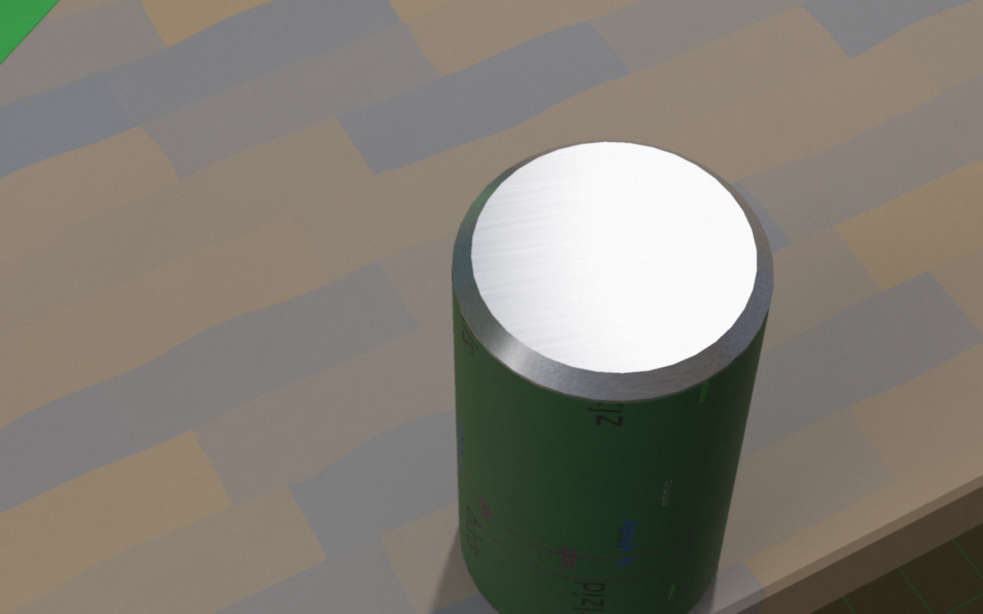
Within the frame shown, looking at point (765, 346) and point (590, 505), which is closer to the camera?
point (590, 505)

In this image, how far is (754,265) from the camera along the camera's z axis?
1.331ft

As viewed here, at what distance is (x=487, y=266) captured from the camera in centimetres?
40.6

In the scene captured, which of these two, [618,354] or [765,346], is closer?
[618,354]

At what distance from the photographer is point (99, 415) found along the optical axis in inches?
20.81

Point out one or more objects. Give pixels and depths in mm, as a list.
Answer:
- can (603, 377): 391 mm

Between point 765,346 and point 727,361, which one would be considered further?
point 765,346

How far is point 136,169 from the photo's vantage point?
0.58 m

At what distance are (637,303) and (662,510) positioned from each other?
5.6 centimetres

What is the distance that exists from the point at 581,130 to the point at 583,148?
16.2 centimetres

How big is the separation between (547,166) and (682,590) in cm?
11.6

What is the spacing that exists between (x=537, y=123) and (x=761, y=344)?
0.612ft

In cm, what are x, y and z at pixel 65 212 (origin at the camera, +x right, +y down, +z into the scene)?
(-12.0, -2.7, 56.7)

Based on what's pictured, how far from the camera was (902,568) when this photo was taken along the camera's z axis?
1443mm

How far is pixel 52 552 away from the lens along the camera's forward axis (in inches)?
19.91

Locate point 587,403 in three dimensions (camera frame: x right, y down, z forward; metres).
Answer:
(0.019, 0.019, 0.394)

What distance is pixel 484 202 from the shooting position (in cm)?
41.6

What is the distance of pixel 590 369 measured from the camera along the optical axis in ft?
1.28
